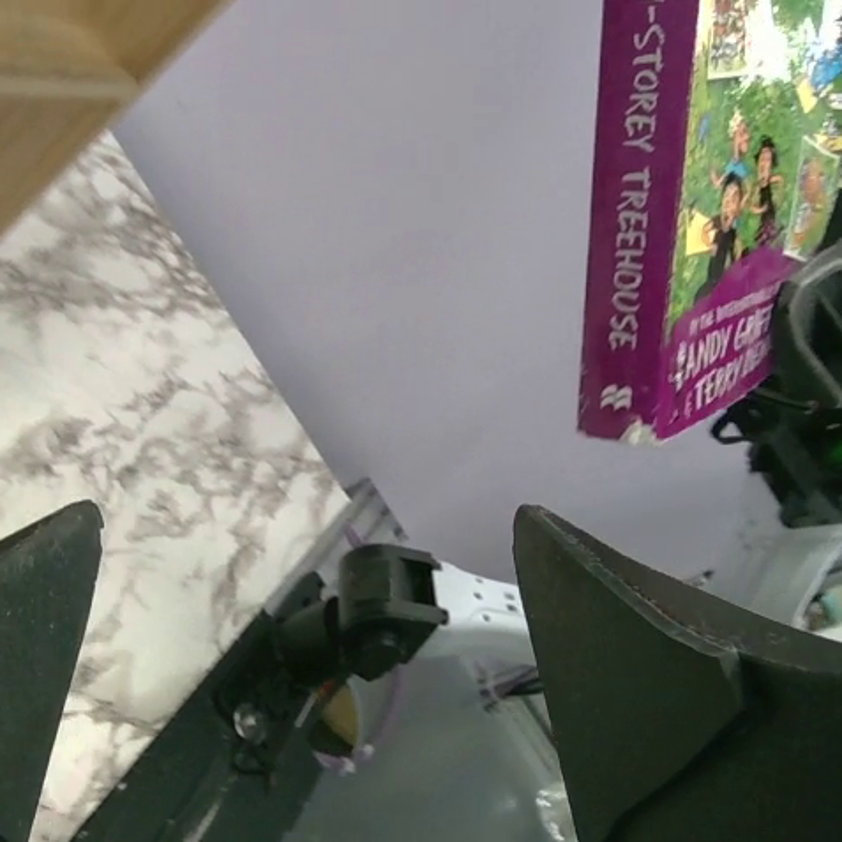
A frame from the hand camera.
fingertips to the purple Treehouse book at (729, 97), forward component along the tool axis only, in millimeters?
101 millimeters in the pointing direction.
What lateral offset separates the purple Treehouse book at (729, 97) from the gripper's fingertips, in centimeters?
11.0 centimeters right to line up with the purple Treehouse book at (729, 97).
